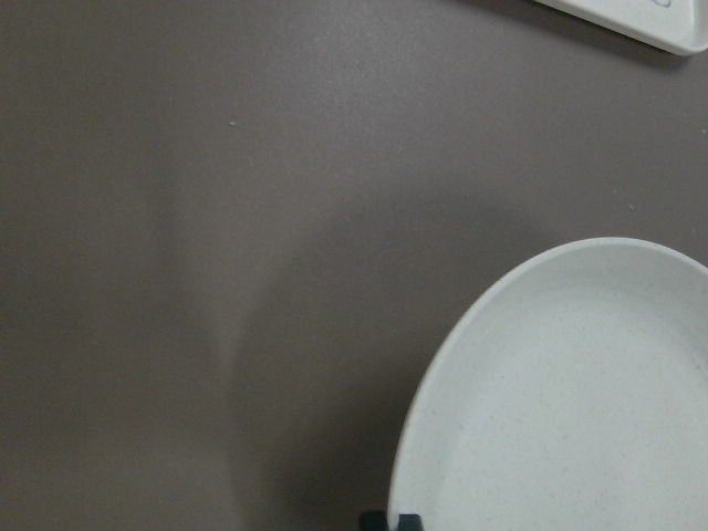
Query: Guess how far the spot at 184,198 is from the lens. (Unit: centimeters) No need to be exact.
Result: 19 centimeters
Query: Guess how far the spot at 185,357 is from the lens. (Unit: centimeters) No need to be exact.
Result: 19 centimeters
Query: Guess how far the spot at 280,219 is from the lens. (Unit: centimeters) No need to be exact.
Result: 20 centimeters
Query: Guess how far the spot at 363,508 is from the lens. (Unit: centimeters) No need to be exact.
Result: 21 centimeters
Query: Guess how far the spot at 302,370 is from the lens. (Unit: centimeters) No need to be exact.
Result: 20 centimeters
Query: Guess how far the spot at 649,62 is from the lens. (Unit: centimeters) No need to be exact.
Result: 30 centimeters
